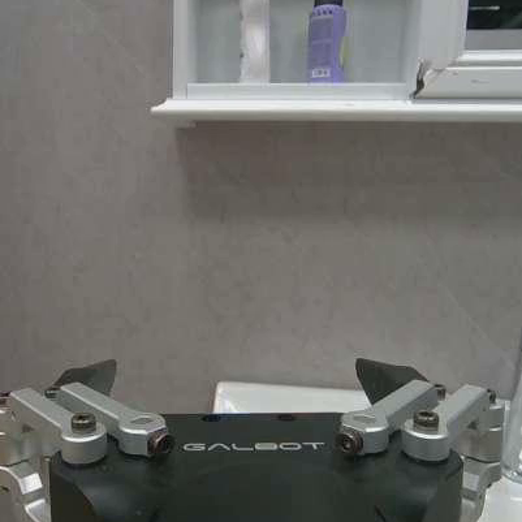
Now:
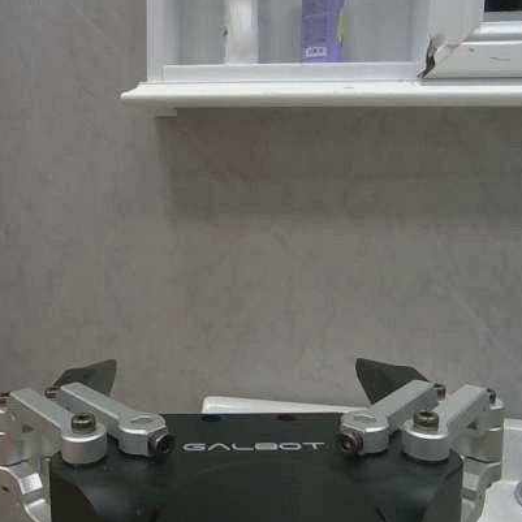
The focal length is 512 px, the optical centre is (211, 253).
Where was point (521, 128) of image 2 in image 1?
[499, 141]
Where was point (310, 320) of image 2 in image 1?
[313, 312]
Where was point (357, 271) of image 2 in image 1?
[355, 267]
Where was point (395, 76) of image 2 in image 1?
[389, 95]
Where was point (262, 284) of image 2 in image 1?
[270, 279]
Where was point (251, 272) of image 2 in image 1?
[261, 268]
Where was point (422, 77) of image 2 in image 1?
[413, 96]
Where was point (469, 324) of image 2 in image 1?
[455, 315]
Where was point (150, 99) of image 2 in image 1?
[175, 113]
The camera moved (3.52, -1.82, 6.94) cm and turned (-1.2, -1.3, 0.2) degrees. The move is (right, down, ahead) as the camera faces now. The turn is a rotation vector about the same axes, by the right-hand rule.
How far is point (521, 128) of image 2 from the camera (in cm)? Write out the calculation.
Same point in image 1: (499, 141)
Lens distortion: small
Without the rotation = (499, 141) rotated by (1.2, 1.3, -0.2) degrees = (516, 127)
Disparity in x = 516 - 521 = -5 px, too small to triangulate
Depth ≈ 57.2 cm
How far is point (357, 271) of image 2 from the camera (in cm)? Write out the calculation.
Same point in image 1: (355, 267)
Lens distortion: small
Without the rotation = (355, 267) rotated by (1.2, 1.3, -0.2) degrees = (368, 256)
Disparity in y = 256 - 271 = -15 px
Pixels from centre = 256 - 253 = 3 px
Depth = (focal length × move down - pixels from centre × move ahead) / disparity = (512 × (-1.82) - 3 × 6.94) / (-15) = (-931.84 - 20.82) / (-15) = -952.66 / (-15) = 63.5 cm
